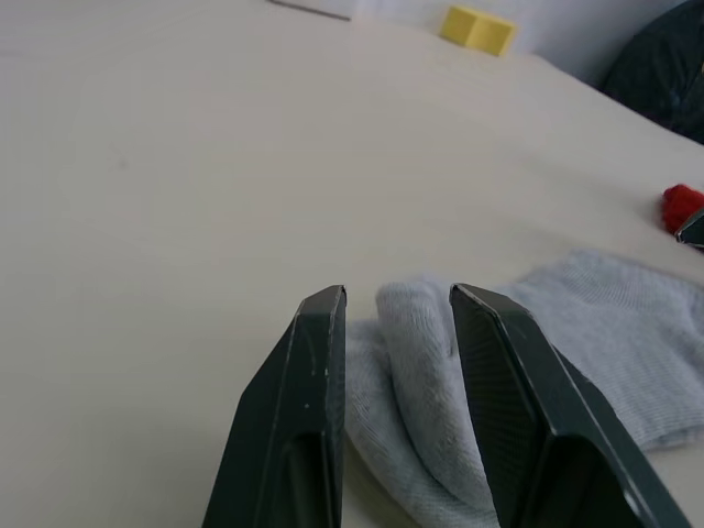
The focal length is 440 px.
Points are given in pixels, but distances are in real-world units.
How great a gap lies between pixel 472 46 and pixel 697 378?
612 mm

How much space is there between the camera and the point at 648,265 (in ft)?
0.840

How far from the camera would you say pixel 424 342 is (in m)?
0.113

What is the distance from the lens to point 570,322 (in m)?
0.183

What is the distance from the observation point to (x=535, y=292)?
19.3 cm

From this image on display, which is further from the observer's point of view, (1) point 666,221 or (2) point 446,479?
(1) point 666,221

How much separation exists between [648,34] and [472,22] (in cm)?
42.2

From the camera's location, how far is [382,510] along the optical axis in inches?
4.11

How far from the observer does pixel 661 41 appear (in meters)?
0.810

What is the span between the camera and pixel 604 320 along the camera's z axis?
19.0 cm

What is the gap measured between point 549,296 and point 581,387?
0.143 m

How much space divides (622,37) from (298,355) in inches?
40.41

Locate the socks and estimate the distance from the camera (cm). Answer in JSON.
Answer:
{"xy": [572, 342], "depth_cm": 17.3}

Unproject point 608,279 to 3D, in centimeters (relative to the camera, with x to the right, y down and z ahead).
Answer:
(13.4, 0.9, 22.2)

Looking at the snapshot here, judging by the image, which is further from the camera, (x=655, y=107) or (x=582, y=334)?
(x=655, y=107)

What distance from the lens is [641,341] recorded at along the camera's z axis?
0.606ft

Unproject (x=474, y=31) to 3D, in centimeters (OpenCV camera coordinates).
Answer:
(19.0, -35.8, 66.4)

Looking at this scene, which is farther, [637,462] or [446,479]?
[446,479]
